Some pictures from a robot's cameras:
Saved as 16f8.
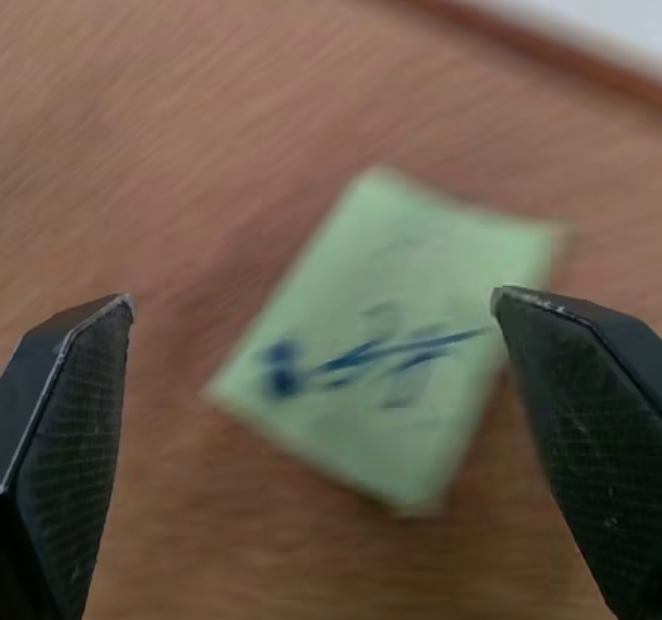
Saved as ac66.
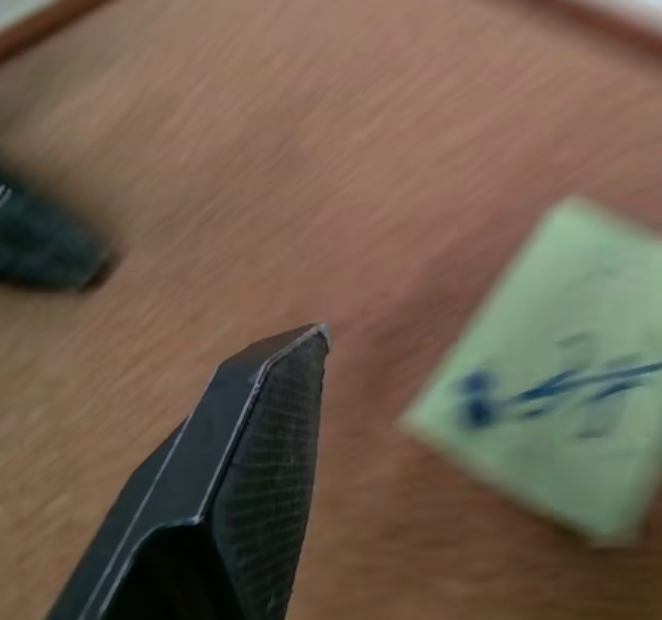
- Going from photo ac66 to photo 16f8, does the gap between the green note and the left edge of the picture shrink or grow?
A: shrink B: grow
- A: shrink
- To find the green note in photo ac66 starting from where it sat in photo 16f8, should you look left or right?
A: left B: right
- B: right
